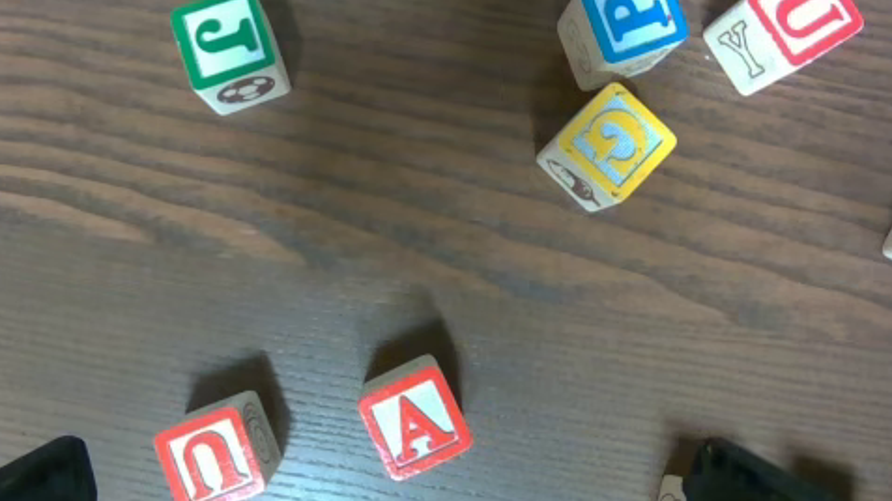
**Question:** check: width of the wooden cube located at (614, 144) < 0.047m? Return JSON.
**Answer:** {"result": true}

